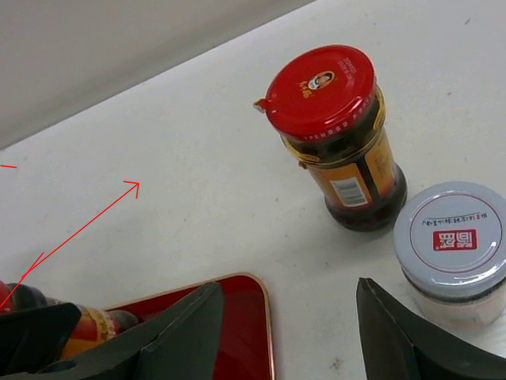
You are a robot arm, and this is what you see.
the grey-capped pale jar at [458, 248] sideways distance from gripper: right by 3.3 inches
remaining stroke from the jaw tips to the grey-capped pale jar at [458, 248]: 1.6 inches
